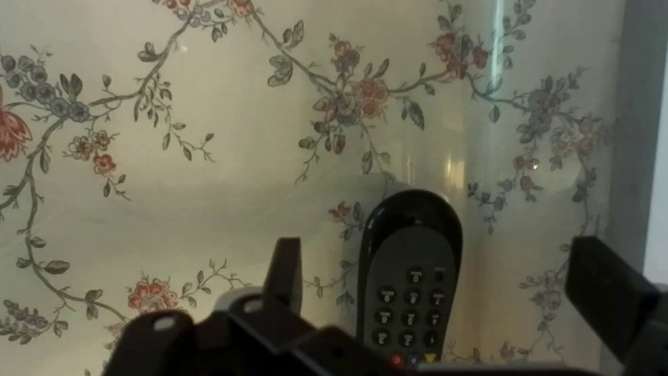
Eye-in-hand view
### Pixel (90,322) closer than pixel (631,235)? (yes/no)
yes

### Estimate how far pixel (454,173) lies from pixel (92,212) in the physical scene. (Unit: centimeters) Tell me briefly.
The Euclidean distance from pixel (92,212) to pixel (454,173) measures 17.9 centimetres.

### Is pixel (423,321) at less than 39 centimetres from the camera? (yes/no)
yes

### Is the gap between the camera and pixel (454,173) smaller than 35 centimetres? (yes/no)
yes

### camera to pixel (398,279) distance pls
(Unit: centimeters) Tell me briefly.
From the viewpoint of this photo, pixel (398,279) is 22.8 centimetres away.

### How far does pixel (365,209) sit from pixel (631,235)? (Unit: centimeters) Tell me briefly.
The direct distance between pixel (631,235) and pixel (365,209) works out to 15.1 centimetres.

